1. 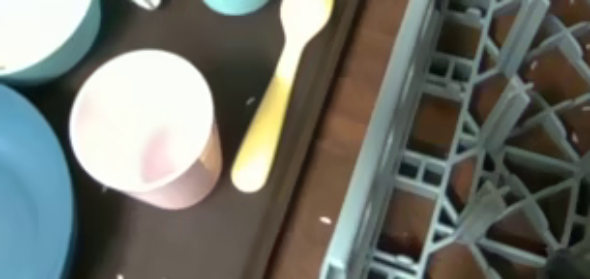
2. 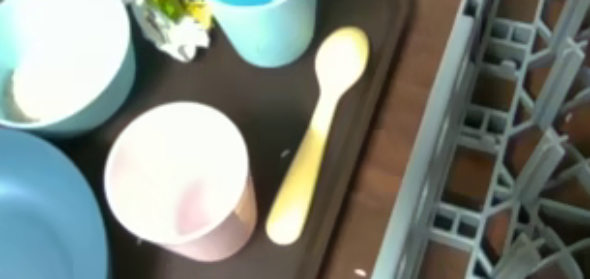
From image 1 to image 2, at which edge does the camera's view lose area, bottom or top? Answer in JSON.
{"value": "bottom"}
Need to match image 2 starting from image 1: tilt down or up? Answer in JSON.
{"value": "up"}
